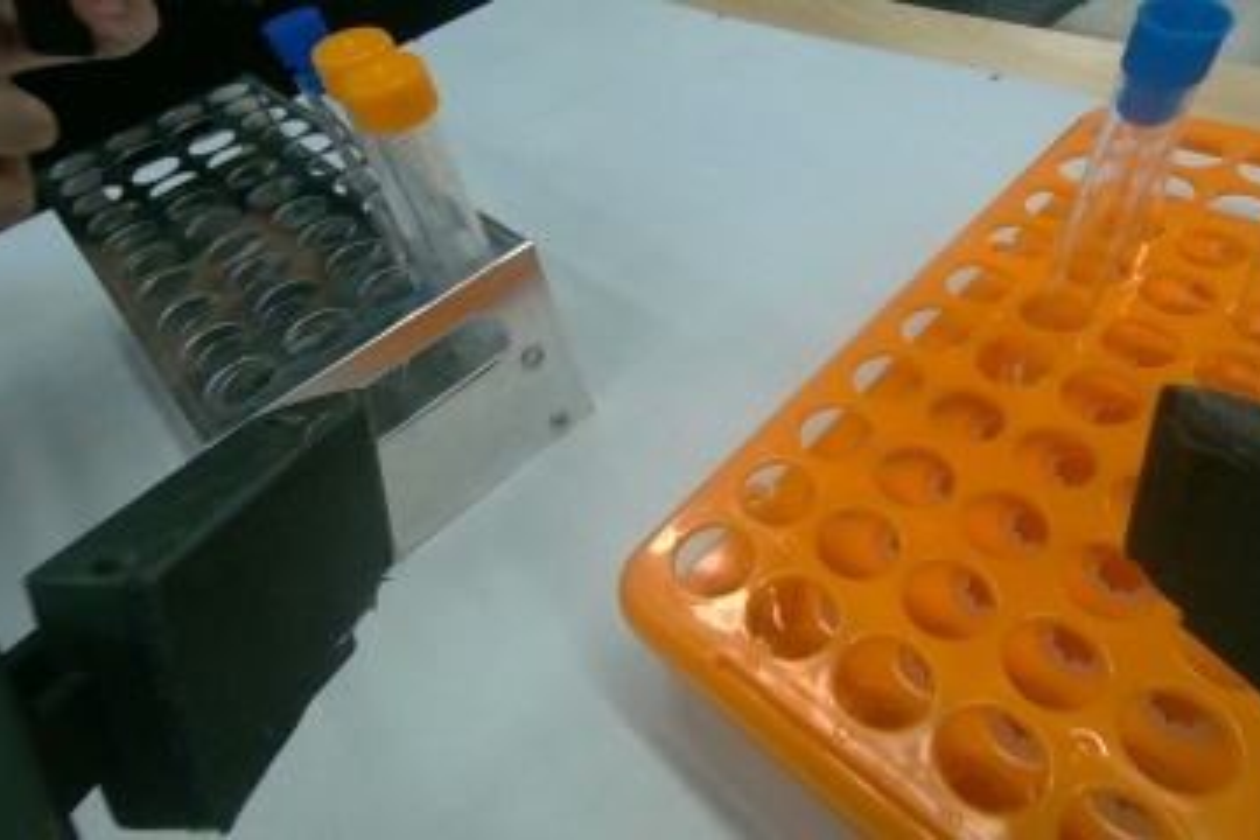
Tapping the orange cap at [390, 96] on its left side as the camera sees it: will that move the orange cap at [390, 96] away from the blue cap at [1170, 68]?
Options: no | yes
Answer: no
Would it be wrong to deny that the blue cap at [1170, 68] is to the left of the orange cap at [390, 96], from the camera's perspective?
Options: no | yes
Answer: no
